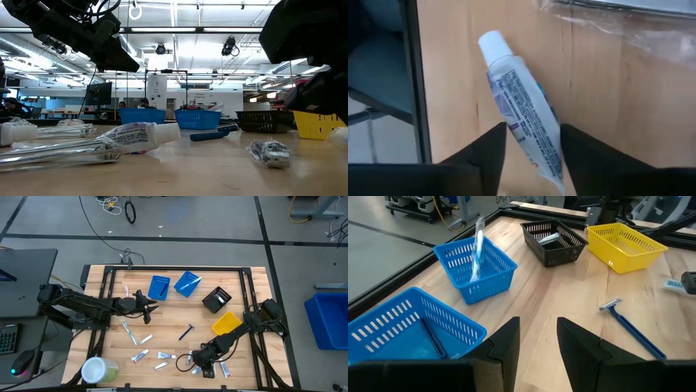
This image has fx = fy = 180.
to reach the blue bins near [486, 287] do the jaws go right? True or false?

False

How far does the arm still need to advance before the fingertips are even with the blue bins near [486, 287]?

The blue bins near [486, 287]: 0.198 m.

